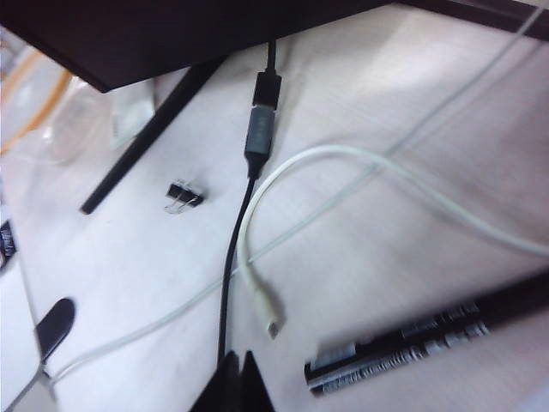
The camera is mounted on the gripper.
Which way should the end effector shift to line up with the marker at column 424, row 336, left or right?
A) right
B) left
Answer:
A
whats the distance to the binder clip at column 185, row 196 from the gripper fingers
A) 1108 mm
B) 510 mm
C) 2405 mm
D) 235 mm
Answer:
D
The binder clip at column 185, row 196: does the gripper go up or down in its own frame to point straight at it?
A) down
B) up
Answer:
A
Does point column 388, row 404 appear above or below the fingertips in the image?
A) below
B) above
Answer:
A
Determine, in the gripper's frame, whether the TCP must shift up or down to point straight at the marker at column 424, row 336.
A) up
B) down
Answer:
B
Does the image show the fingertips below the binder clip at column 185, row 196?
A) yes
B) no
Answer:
A
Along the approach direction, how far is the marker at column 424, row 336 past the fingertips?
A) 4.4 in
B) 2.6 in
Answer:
B
